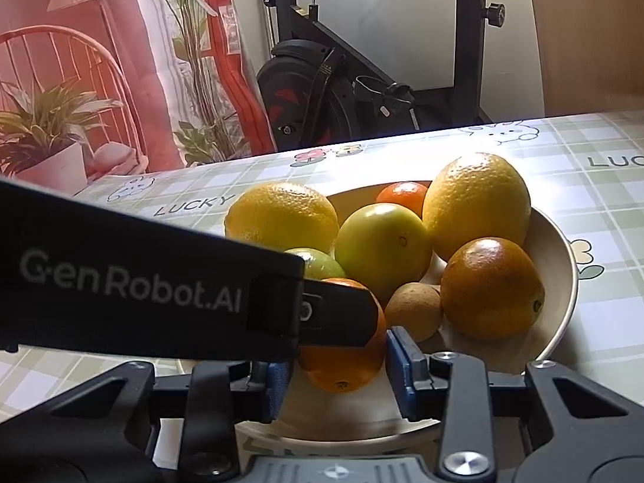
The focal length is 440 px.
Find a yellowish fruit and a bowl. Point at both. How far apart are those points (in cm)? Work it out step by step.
Yellowish fruit: pixel (413, 306), depth: about 17.5 cm
Bowl: pixel (318, 421), depth: about 16.0 cm
Gap across the image: about 5.8 cm
Depth gap = 17.5 - 16.0 = 1.5 cm
Straight-line distance = sqrt(gap across the image^2 + depth gap^2) = sqrt(5.8^2 + 1.5^2) = 6.0 cm
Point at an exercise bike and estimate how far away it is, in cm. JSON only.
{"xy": [325, 93], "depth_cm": 117.7}
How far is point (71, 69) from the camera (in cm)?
66.4
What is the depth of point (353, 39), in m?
1.371
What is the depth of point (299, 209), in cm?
22.7
